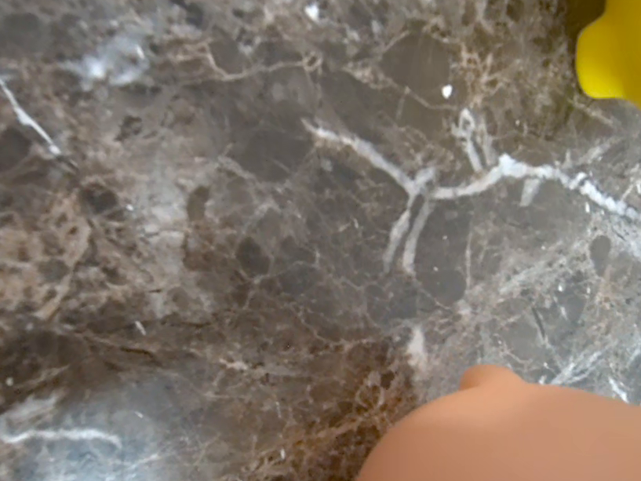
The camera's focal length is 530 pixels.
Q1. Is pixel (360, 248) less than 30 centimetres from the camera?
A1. yes

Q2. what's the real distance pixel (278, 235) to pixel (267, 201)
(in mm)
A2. The distance is about 9 millimetres.

